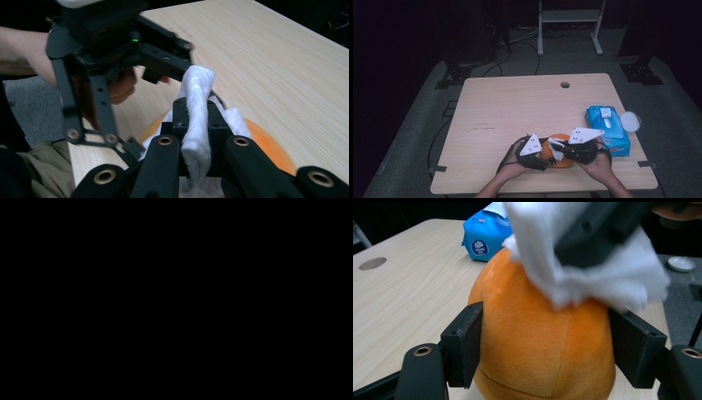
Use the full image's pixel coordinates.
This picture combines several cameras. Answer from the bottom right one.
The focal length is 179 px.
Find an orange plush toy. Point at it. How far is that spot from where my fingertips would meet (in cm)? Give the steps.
Where the fingertips would meet: at (542, 313), depth ~ 11.4 cm
Orange plush toy: at (534, 341), depth ~ 7.0 cm
Ahead = object depth - fingertip depth = 7.0 - 11.4 = -4.4 cm
Right of the fingertips ~ -0.7 cm
Down from the fingertips ~ 0.8 cm
Total distance = sqrt(ahead**2 + right**2 + down**2) = sqrt((-4.4)**2 + (-0.7)**2 + 0.8**2) = 4.5 cm
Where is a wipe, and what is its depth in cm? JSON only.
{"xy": [600, 279], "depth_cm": 6.3}
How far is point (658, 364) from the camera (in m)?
0.066
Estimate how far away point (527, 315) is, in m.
0.072
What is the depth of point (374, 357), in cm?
20.0
